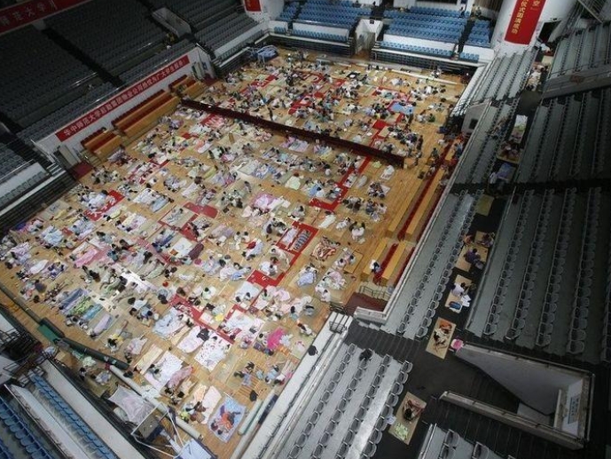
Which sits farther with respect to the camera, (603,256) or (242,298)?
(242,298)

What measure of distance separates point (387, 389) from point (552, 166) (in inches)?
464

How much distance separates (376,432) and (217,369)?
5967mm

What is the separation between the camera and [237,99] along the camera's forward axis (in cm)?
2379

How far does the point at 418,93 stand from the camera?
22.3 m

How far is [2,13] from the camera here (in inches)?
845

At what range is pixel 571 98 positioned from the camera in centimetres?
1753

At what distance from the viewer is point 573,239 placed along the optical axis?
11.3m

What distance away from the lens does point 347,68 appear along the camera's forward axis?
25608 millimetres

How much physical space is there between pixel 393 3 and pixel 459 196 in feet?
67.3

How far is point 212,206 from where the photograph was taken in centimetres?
1738

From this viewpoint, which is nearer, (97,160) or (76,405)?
(76,405)

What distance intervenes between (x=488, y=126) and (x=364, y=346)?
46.4 feet

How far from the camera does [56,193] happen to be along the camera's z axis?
1866 cm

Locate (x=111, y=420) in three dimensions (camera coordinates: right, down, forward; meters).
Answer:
(-6.25, 6.14, 10.54)

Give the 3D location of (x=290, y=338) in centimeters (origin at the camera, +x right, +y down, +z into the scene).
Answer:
(-58, 415, 1254)

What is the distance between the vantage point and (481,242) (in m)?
13.3

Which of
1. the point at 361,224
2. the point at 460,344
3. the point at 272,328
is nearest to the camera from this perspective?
the point at 460,344

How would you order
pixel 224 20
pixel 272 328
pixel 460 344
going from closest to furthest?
pixel 460 344 → pixel 272 328 → pixel 224 20

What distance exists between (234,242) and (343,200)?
5.80m

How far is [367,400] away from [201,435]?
5.61 meters

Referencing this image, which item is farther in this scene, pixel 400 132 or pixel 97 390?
pixel 400 132

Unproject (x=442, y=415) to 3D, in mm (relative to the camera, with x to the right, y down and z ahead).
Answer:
(3848, 5199, 9266)
